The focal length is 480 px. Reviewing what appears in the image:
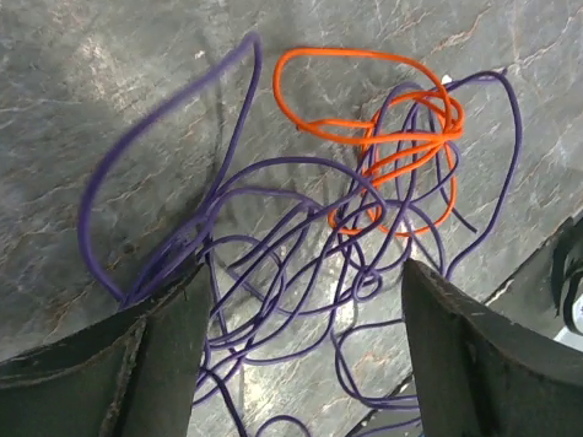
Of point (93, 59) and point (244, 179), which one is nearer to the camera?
point (93, 59)

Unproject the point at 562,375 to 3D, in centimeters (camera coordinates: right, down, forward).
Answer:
(3.7, 2.1, 6.4)

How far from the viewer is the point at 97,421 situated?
7.2 cm

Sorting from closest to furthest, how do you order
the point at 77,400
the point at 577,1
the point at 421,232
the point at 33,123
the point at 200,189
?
the point at 77,400
the point at 33,123
the point at 200,189
the point at 421,232
the point at 577,1

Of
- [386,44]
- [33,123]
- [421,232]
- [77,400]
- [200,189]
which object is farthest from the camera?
[421,232]

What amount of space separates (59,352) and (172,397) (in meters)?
0.035

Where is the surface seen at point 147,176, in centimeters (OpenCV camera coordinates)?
(-3.9, -1.1, 13.1)

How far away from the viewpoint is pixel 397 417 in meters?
0.267

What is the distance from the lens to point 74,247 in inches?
4.94

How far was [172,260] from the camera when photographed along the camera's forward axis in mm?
144

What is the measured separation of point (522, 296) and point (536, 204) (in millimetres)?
68

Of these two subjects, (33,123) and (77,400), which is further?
(33,123)

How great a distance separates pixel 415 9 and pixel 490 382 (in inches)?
5.55

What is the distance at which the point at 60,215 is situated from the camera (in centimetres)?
12.1

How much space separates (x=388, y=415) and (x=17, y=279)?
0.206 m

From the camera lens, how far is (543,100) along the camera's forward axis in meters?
0.253

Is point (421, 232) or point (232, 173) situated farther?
point (421, 232)

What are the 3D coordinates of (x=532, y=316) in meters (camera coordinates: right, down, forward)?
(0.175, 0.071, 0.342)

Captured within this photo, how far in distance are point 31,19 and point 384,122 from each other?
0.120m

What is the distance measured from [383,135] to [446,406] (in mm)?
77

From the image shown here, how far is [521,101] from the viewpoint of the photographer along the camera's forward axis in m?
0.239

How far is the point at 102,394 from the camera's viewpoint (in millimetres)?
74

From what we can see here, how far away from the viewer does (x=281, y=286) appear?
0.174 meters
